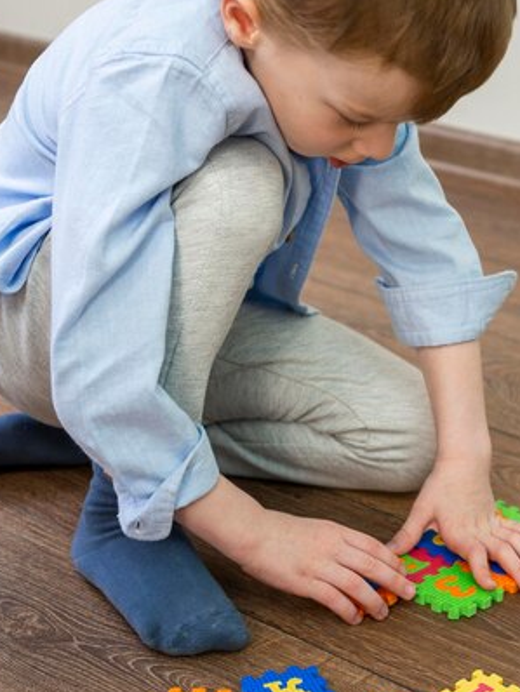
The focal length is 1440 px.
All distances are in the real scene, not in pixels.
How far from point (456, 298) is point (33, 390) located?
0.35 metres

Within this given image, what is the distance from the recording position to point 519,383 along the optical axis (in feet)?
4.79

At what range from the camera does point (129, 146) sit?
3.15ft

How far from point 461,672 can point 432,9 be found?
0.46 metres

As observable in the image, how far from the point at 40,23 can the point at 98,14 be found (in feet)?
4.99

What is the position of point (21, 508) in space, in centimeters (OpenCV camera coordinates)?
(-20, 14, 122)

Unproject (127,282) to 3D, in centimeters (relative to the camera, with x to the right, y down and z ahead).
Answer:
(-9, -4, 97)

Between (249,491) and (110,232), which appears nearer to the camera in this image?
(110,232)

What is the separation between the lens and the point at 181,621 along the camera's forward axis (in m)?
1.02

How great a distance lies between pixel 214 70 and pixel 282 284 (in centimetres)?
33

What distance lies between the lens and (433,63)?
90 cm

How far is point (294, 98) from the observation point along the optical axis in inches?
38.4

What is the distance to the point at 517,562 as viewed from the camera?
1.12 metres

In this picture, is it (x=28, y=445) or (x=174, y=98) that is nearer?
(x=174, y=98)

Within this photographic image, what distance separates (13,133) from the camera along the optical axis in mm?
1135

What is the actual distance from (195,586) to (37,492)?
0.83 ft

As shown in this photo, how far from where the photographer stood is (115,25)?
3.33 feet

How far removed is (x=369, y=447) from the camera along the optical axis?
1227mm

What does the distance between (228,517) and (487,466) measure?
0.25 meters

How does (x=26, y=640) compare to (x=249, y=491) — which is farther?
(x=249, y=491)

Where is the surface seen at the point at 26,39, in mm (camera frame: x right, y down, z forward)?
(-411, -542, 2547)
